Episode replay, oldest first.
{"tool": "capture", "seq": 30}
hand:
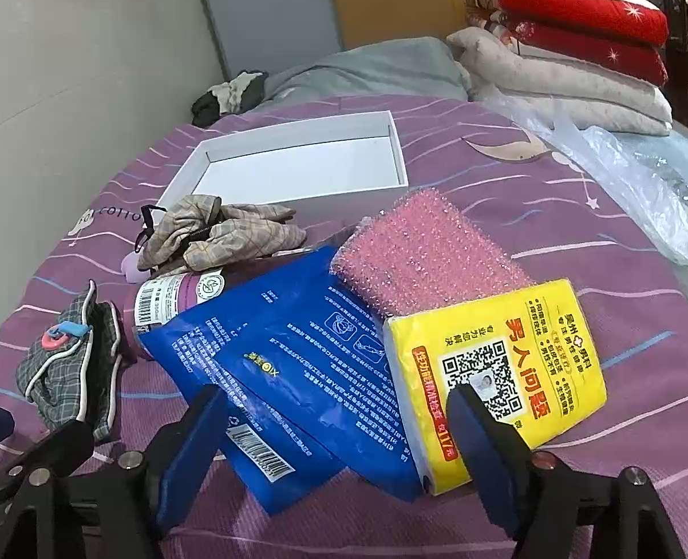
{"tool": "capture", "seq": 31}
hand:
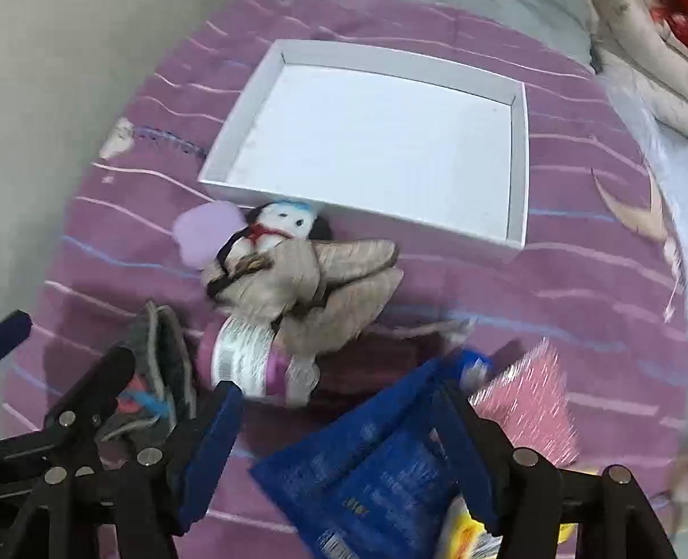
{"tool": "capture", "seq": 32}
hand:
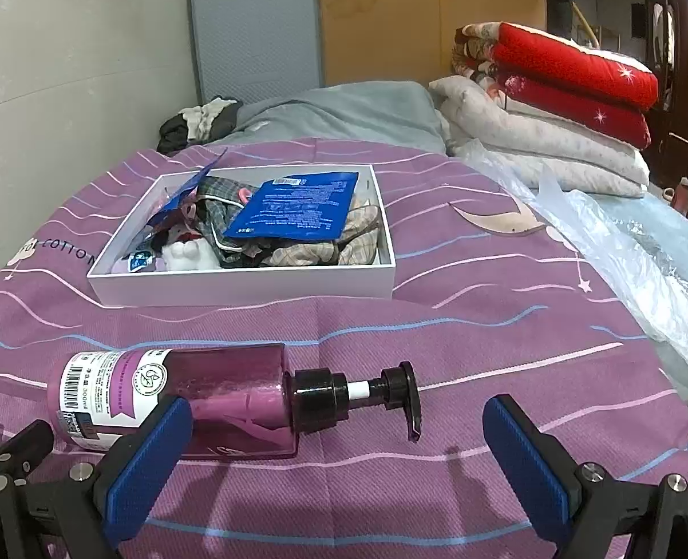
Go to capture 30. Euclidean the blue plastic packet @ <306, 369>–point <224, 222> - 11.4 centimetres.
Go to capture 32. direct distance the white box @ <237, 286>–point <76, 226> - 25.3 centimetres.
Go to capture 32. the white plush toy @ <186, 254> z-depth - 26.6 centimetres.
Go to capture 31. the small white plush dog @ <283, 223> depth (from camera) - 25.7 centimetres.
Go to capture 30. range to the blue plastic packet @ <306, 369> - 13.8 centimetres.
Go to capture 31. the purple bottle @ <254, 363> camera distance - 19.6 centimetres.
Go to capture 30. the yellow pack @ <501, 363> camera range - 12.4 centimetres.
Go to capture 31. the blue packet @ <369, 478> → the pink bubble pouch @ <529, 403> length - 9.5 centimetres.
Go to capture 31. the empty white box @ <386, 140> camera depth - 31.5 centimetres.
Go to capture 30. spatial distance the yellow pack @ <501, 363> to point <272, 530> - 10.7 centimetres.
